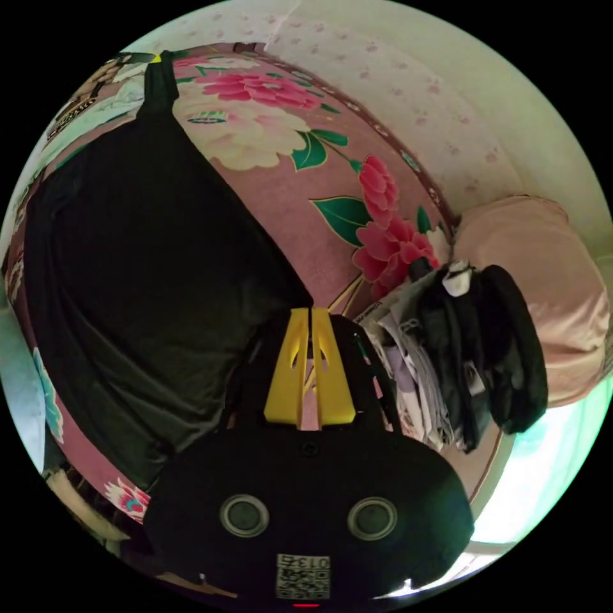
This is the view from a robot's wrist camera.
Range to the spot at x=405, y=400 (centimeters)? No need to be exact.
around 37 centimeters
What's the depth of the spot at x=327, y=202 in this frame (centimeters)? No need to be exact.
around 47 centimeters
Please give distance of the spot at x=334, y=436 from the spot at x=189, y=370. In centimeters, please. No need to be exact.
around 30 centimeters
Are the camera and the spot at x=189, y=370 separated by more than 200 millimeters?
yes
